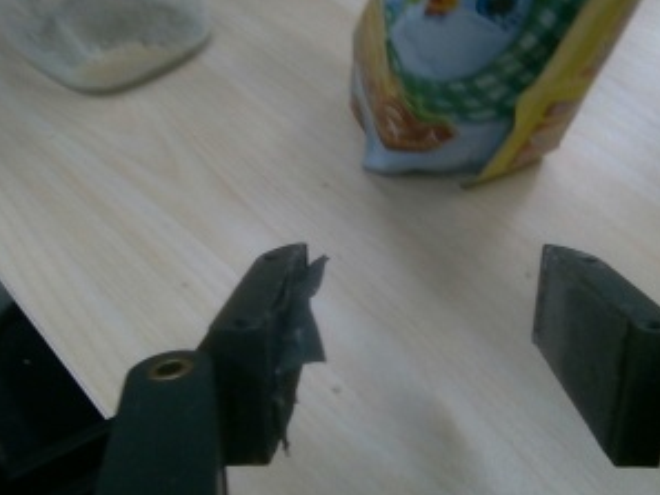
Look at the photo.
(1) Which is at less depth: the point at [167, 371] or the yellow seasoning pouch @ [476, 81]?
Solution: the point at [167, 371]
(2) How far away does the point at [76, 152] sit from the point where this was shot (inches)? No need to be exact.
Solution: 7 inches
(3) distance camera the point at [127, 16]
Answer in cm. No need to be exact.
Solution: 19 centimeters
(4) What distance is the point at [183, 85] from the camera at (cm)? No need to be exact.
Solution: 21 centimeters
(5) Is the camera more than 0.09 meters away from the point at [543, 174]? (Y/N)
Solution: Y
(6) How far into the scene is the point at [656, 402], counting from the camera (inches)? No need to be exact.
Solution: 3 inches
